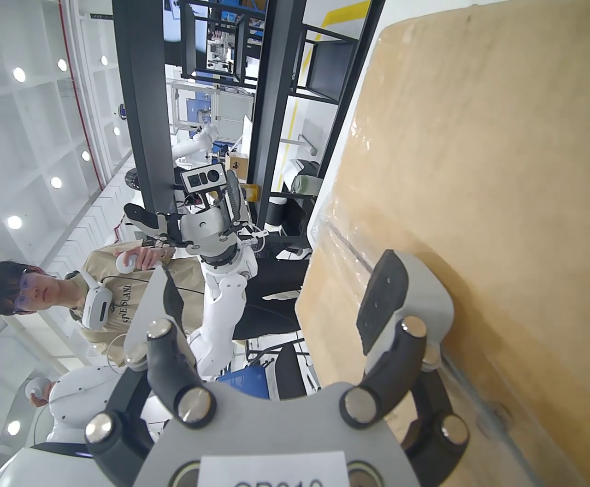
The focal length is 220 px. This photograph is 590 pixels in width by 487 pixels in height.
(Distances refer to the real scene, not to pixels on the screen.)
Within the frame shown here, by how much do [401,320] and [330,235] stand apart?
0.349 ft

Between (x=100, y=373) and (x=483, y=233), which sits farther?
(x=100, y=373)

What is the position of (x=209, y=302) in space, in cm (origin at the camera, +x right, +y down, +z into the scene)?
(-14.9, 11.0, 42.1)

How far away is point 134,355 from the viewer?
0.075m

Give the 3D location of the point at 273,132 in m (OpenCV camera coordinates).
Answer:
(-0.040, -0.287, 0.562)

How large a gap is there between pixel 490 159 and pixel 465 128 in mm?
16

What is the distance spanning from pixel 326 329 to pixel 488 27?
190 millimetres

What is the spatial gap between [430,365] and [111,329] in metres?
1.028

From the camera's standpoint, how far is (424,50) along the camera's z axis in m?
0.089

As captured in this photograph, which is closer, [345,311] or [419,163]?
[419,163]

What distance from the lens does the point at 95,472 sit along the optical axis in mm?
308

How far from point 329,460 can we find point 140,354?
66mm

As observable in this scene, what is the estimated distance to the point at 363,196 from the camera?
0.133m

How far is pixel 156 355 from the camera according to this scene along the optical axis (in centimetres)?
6.8

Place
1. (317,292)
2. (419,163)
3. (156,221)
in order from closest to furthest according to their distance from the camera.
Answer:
(419,163), (317,292), (156,221)

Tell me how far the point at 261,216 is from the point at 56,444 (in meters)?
0.662

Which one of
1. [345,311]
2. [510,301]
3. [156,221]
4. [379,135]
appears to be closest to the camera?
[510,301]

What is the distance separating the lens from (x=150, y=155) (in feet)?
1.898

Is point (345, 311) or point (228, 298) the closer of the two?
point (345, 311)

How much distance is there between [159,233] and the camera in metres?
0.253

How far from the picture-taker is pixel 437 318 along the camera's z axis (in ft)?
0.235

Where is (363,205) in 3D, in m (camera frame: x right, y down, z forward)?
(0.045, -0.023, 0.134)

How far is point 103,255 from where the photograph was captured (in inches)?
35.05
